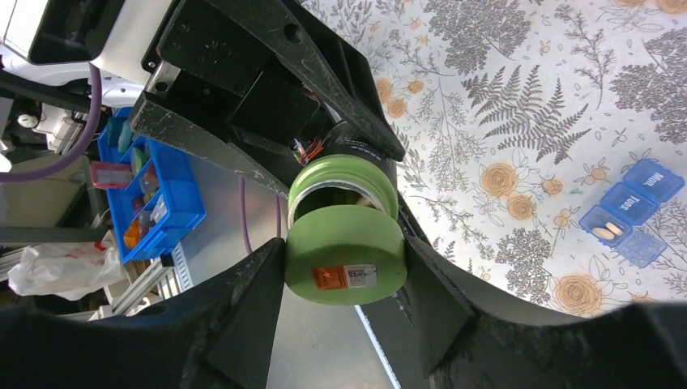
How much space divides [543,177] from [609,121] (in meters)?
0.08

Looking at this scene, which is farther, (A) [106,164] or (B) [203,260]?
(A) [106,164]

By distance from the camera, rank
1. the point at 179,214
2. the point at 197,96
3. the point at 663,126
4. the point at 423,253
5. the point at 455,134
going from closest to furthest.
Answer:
the point at 423,253 → the point at 197,96 → the point at 663,126 → the point at 455,134 → the point at 179,214

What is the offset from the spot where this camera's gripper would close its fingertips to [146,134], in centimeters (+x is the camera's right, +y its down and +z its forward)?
(-10.3, -5.2, 3.2)

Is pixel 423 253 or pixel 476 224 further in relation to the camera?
pixel 476 224

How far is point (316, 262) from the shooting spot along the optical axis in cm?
12.7

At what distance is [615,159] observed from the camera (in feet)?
1.17

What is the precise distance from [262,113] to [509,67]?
1.119ft

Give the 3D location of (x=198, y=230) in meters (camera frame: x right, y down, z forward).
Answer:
(-0.309, 0.067, 0.729)

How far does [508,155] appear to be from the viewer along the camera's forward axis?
416mm

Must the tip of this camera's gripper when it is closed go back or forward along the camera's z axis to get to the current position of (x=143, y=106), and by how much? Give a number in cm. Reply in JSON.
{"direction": "forward", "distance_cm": 2.2}

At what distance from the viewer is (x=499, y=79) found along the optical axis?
16.92 inches

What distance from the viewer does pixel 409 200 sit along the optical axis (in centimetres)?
47.9

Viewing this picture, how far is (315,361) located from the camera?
53.5 centimetres

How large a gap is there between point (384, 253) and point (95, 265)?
2148 millimetres

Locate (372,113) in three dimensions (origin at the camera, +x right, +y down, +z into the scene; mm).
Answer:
(14, -47, 192)

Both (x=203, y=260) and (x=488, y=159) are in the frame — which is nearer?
(x=488, y=159)

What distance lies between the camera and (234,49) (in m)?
0.18

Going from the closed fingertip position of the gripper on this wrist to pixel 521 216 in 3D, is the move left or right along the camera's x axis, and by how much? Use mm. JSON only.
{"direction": "right", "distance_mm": 202}

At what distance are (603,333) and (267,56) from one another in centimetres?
19.7

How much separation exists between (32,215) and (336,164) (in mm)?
2616

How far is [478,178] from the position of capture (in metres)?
0.43

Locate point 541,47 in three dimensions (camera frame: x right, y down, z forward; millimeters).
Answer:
(228, -177, 406)

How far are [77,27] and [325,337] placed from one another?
481 millimetres

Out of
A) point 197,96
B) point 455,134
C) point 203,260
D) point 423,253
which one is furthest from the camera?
point 203,260

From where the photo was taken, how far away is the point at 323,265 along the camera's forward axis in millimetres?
128

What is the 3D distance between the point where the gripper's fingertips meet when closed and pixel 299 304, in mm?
446
